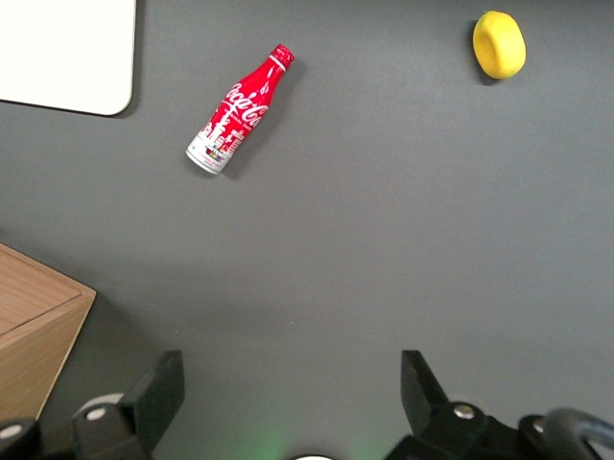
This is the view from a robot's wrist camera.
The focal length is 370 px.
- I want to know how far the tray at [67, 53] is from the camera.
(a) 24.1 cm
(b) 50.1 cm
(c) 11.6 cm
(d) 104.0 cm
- (b)
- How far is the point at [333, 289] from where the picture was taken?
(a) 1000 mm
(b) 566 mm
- (b)
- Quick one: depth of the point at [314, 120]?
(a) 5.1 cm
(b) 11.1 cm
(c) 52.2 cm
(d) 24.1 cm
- (c)
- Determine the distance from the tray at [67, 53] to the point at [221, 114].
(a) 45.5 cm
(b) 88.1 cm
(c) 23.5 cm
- (c)
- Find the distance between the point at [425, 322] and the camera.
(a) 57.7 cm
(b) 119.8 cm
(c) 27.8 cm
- (a)
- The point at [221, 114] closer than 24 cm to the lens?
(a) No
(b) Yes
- (a)
